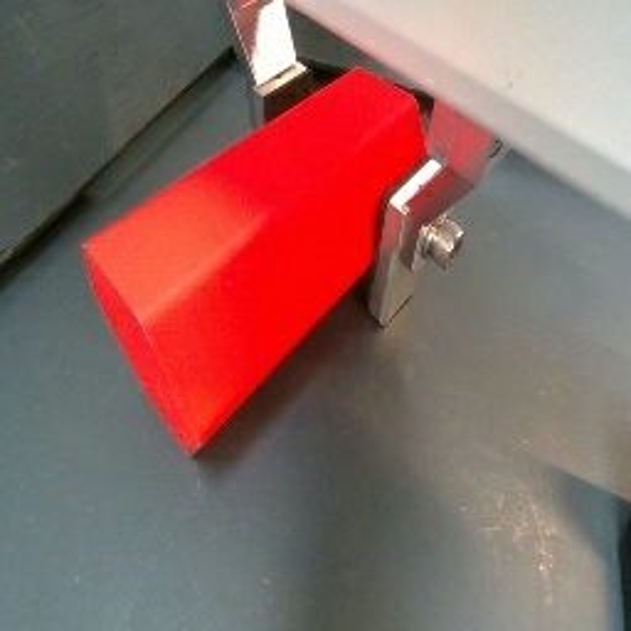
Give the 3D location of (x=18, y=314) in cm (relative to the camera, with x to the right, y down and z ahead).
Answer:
(-10.2, -0.1, 13.4)

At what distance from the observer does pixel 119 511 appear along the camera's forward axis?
102mm

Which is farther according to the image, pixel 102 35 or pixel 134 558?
pixel 102 35

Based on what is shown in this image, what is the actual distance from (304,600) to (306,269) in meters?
0.064

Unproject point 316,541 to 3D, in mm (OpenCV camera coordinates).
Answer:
(2, 43, 99)

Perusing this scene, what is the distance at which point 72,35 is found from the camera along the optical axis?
0.164 metres

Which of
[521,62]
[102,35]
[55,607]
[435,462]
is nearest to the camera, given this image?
[521,62]

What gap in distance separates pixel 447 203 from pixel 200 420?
0.083 metres

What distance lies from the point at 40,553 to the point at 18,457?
2.4 cm

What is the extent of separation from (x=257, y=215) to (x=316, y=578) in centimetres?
7.0

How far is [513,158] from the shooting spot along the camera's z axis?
192mm

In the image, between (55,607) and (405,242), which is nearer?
(55,607)

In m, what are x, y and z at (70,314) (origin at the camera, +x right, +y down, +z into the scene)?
(-0.084, -0.001, 0.135)

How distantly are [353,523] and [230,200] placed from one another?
0.072 m

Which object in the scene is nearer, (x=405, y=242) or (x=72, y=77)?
(x=405, y=242)

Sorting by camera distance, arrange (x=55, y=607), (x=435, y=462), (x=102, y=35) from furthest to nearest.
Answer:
(x=102, y=35) → (x=435, y=462) → (x=55, y=607)

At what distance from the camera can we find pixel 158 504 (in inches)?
4.06

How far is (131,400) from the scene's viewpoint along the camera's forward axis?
4.66 inches

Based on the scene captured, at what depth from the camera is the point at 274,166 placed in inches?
4.34

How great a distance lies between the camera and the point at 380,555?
0.321ft

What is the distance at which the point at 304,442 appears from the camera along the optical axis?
0.113 m

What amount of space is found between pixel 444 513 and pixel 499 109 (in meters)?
0.077

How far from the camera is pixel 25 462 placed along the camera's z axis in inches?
4.25
